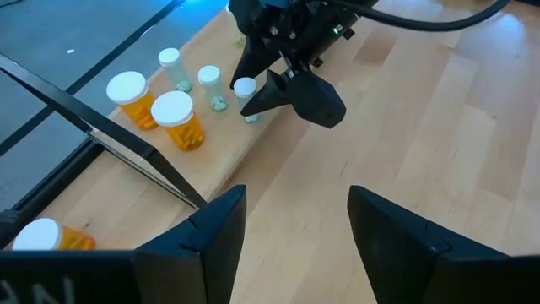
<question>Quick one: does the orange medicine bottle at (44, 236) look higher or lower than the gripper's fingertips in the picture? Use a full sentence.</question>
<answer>In the picture, the orange medicine bottle at (44, 236) appears lower than the gripper's fingertips.</answer>
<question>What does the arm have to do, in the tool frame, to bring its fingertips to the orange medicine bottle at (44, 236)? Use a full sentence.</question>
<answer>Using the gripper's own axes, the move from the fingertips to the orange medicine bottle at (44, 236) is 24.7 cm to the left, 11.9 cm down and 13.7 cm forward.</answer>
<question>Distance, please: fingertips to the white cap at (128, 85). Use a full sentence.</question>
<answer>The Euclidean distance from the gripper fingertips to the white cap at (128, 85) is 29.0 cm.</answer>
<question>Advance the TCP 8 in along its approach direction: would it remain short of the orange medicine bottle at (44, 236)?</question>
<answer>No</answer>
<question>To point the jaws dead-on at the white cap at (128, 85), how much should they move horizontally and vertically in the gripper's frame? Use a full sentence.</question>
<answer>To line the gripper up with the white cap at (128, 85) in its own frame, it should move 17.8 cm to the left and 2.3 cm up.</answer>
